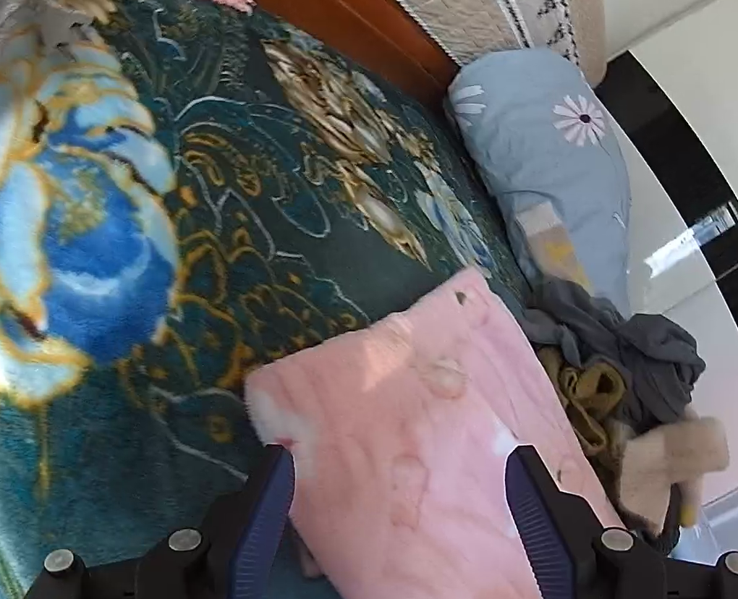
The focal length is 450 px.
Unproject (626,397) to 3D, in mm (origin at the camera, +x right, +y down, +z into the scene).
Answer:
(304, 111, 453)

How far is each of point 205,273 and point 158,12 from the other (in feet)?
0.79

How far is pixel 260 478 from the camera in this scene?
0.10 m

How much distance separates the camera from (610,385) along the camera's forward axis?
18.02 inches

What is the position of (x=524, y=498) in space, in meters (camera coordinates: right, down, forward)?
(0.037, 0.048, 0.095)

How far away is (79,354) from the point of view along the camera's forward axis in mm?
119

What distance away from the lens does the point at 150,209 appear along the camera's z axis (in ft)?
0.57

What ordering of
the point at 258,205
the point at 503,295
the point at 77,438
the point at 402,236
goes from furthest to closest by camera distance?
the point at 503,295, the point at 402,236, the point at 258,205, the point at 77,438

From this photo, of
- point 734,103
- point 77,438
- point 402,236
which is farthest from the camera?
point 734,103

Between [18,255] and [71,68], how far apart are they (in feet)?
0.39

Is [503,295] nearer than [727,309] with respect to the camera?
Yes

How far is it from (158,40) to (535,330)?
514mm

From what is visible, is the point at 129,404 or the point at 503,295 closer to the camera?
the point at 129,404

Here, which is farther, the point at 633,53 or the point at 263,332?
the point at 633,53

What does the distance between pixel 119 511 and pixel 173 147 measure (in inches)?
6.98

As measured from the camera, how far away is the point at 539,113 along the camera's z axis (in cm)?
81.1

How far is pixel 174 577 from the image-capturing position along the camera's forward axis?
0.06 metres

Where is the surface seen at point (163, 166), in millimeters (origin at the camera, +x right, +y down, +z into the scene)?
(-100, -67, 195)

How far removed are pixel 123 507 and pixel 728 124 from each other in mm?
2243

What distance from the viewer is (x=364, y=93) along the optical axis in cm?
61.4

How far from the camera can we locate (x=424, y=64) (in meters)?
0.82

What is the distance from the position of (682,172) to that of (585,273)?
128.4 centimetres

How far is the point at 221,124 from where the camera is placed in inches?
10.32
